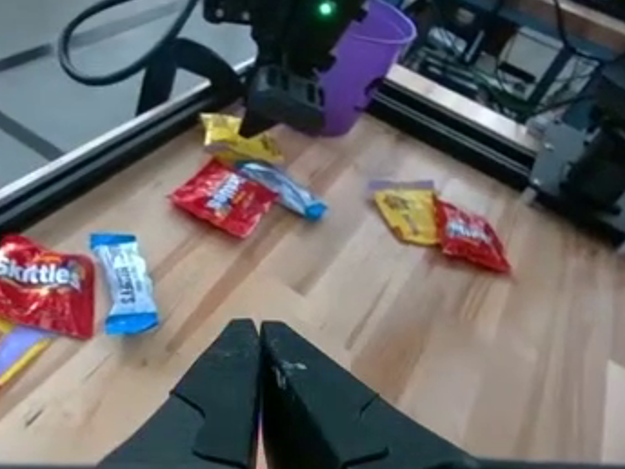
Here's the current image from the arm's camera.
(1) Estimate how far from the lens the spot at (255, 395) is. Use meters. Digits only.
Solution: 0.074
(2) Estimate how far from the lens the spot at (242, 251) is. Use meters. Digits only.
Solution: 0.453
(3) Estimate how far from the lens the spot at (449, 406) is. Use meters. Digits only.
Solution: 0.414
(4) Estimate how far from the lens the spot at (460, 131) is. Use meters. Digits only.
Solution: 0.738
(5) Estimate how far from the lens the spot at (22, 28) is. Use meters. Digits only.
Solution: 2.335
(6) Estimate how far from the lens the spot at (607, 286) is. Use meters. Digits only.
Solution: 0.605
